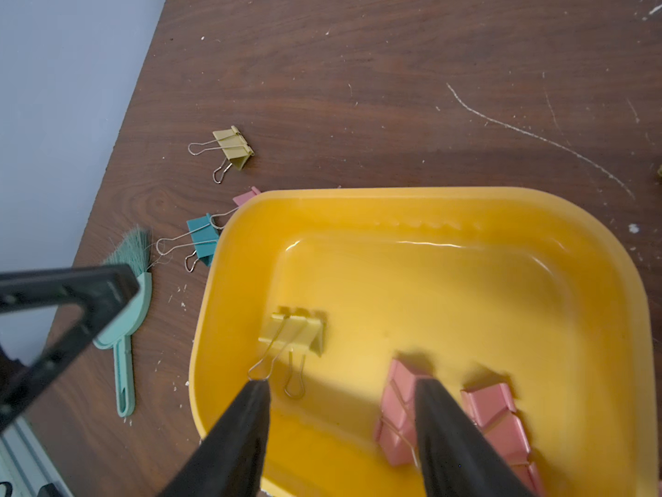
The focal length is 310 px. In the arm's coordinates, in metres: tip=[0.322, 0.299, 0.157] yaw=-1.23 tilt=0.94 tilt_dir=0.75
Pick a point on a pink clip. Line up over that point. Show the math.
Pink clip: at (485, 403)
Where the gripper would land: (426, 374)
Gap right in the image ≈ 0.034 m
Gap up in the image ≈ -0.013 m
Image right, in the arm's axes = (cos(yaw), sin(yaw)) = (cos(-1.23), sin(-1.23)) = (0.334, -0.942)
Image up, in the arm's axes = (-sin(yaw), cos(yaw)) = (0.942, 0.334)
Move = gap right × image right + gap up × image up = 0.034 × (0.334, -0.942) + (-0.013) × (0.942, 0.334) = (-0.001, -0.036) m
New position = tip + move = (0.322, 0.299) + (-0.001, -0.036) = (0.321, 0.263) m
Length of the move = √((-0.001)² + (-0.036)²) = 0.036 m
Lined up already (within 0.02 m)? 0.036 ≥ 0.02, so no
